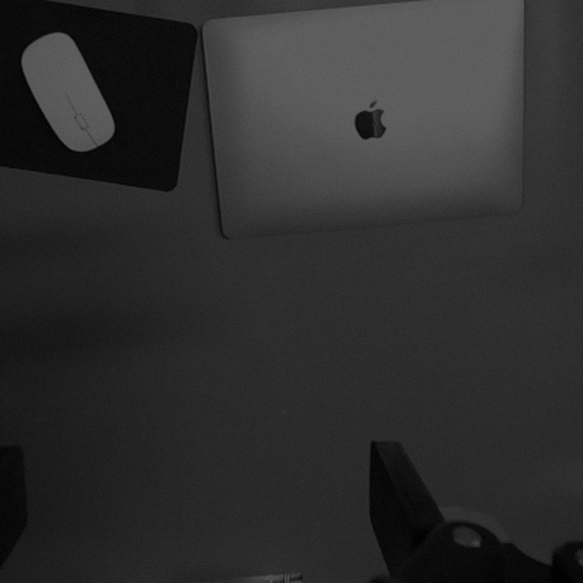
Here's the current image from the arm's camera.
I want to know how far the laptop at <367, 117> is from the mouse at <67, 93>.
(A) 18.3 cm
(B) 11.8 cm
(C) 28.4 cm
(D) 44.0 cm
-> C
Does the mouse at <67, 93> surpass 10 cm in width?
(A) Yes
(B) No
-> B
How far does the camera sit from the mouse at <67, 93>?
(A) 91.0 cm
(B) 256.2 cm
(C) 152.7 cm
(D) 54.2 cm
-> D
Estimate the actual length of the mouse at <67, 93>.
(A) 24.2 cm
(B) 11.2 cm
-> B
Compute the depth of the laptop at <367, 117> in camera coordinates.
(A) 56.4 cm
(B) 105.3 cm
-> A
